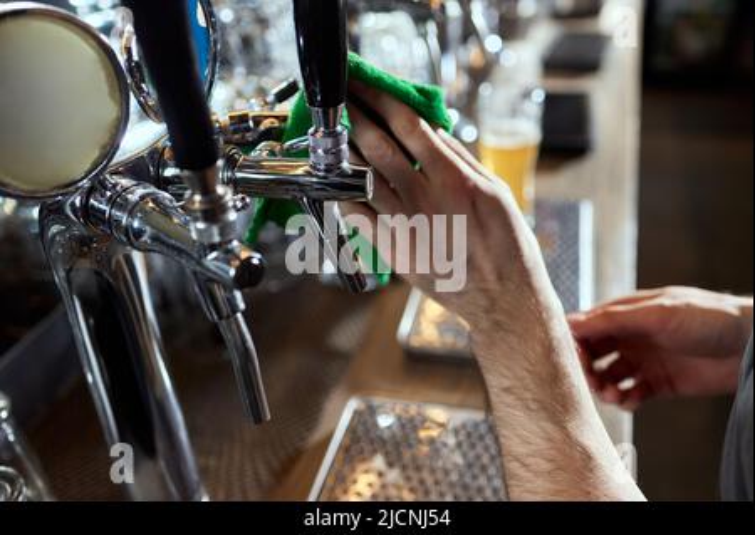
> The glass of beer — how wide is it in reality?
7.4 cm wide.
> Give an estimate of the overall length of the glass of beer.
I make the glass of beer about 21.6 cm.
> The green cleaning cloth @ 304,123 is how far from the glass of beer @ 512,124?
Around 64.8 cm, point to point.
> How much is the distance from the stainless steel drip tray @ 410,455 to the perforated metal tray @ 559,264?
I get 34.3 cm.
